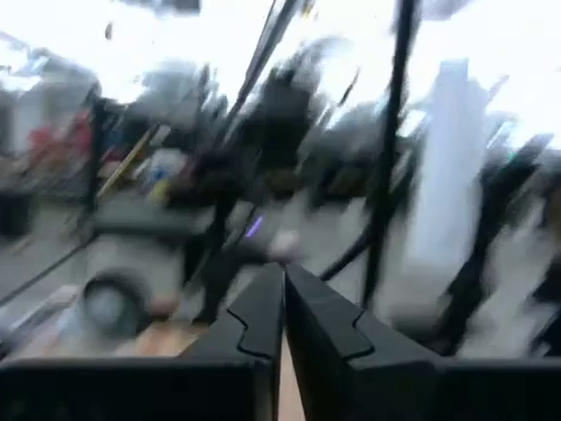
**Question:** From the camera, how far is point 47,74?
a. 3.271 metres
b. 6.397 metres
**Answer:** a

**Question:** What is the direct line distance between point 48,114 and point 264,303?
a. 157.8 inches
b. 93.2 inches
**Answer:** a

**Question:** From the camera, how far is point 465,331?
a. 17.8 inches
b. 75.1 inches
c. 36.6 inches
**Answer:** c

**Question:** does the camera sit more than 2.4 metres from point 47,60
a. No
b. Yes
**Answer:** b

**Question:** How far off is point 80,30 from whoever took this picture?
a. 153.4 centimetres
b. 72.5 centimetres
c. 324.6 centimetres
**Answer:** c

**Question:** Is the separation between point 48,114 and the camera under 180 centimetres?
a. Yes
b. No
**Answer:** b

